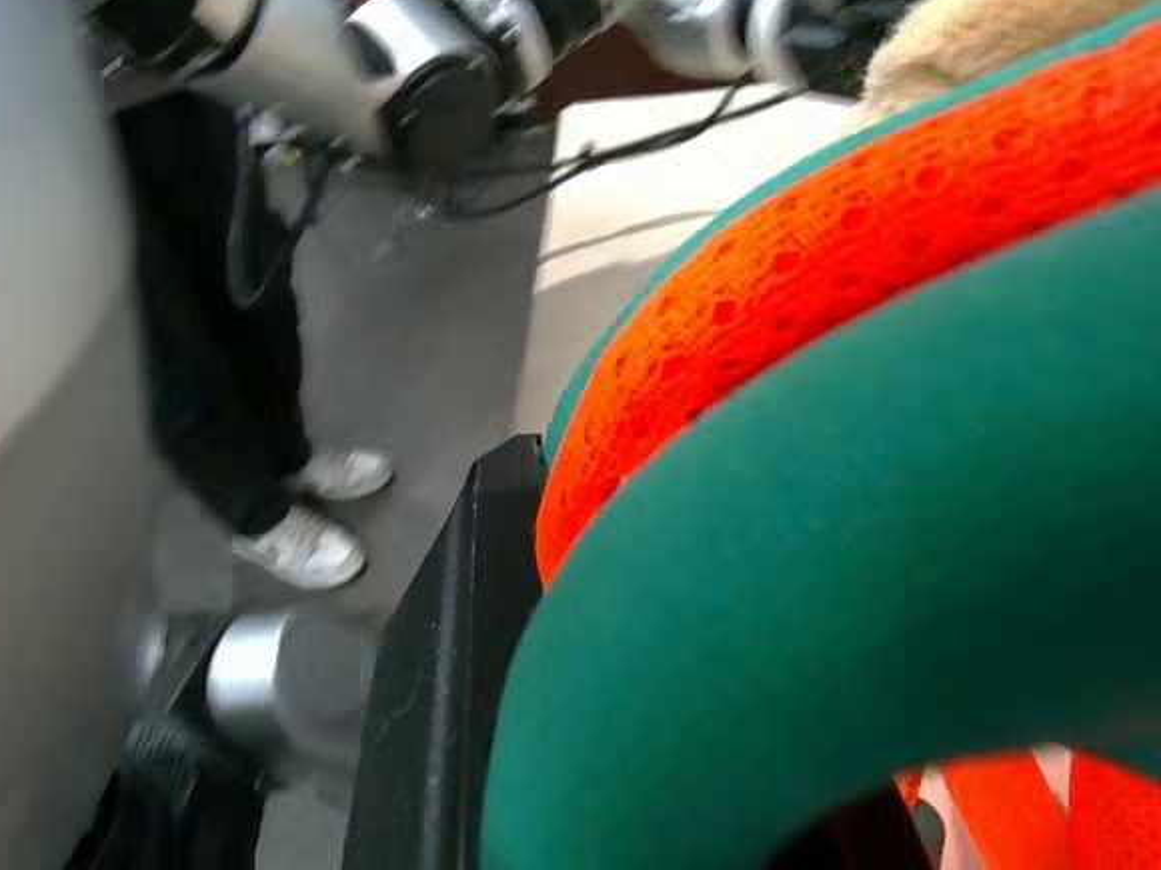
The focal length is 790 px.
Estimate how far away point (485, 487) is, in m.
0.083
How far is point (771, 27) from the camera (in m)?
0.341
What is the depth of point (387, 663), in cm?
7.0
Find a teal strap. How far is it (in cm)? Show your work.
Pixel: (887, 569)
Edges: (769, 373), (898, 769)
Apparent size = √((898 − 769)² + (769 − 373)²) = 416 px
Physical size ≈ 2.8 cm
Distance = focal length × physical size ÷ apparent size = 790 × 2.8 ÷ 416 = 5.3 cm
